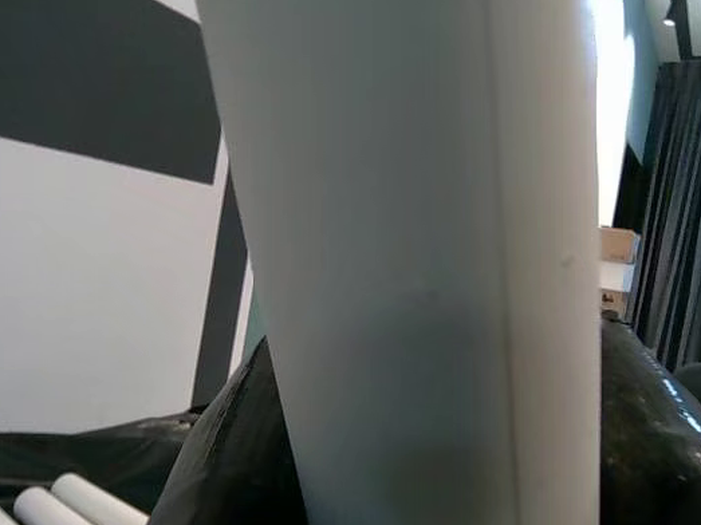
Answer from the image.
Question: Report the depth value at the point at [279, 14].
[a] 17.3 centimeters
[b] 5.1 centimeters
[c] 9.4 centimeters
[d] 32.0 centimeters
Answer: [b]

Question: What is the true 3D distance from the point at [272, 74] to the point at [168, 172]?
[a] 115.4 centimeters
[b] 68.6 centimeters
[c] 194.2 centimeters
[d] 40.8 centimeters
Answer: [b]

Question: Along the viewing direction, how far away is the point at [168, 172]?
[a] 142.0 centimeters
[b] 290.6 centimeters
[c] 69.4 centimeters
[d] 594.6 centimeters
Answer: [c]

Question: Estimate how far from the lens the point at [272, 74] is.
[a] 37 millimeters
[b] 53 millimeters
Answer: [b]

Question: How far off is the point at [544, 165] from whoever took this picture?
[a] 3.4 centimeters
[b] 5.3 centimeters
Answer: [b]

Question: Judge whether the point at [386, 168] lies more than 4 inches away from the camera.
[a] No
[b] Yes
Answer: [a]

